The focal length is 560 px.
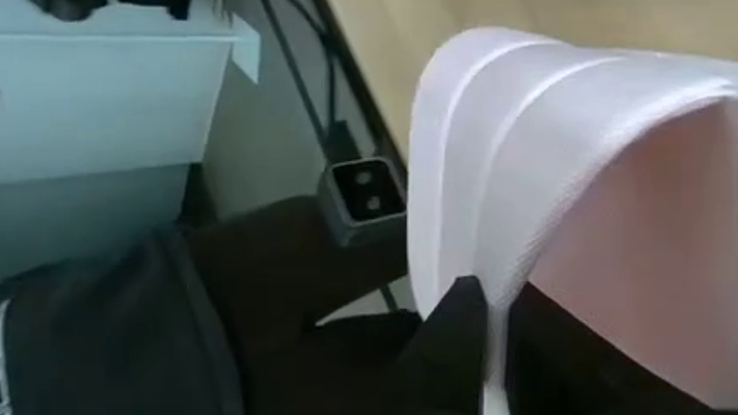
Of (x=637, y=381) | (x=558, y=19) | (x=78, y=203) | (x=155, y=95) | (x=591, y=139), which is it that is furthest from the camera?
(x=78, y=203)

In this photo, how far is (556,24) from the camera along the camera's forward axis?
240mm

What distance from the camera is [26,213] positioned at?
3658 mm

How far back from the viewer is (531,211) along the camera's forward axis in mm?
92

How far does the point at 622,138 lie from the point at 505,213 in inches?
0.97

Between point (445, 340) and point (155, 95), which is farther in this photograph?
point (155, 95)

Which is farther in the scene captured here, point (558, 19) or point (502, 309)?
point (558, 19)

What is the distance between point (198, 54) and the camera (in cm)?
315.3

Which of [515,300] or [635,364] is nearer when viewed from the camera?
[635,364]

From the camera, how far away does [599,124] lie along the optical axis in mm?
89

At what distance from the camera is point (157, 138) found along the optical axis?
3.552m

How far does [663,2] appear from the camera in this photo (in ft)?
0.642

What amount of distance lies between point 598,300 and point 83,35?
3.156 m

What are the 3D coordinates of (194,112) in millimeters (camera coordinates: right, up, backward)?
(-1023, 569, -3481)

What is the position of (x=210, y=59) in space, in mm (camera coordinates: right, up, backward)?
(-861, 820, -3205)

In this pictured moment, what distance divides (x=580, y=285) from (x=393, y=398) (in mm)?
89

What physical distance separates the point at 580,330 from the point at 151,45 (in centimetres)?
326.8

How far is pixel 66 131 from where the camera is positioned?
3.287 metres

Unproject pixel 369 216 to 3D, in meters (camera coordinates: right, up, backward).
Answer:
(0.002, -0.006, -0.332)

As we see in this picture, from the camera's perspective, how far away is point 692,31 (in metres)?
0.188

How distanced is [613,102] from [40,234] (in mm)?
4243

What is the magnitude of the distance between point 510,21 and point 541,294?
20.3cm

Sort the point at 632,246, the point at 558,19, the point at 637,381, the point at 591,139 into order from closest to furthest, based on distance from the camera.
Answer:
the point at 637,381 < the point at 591,139 < the point at 632,246 < the point at 558,19
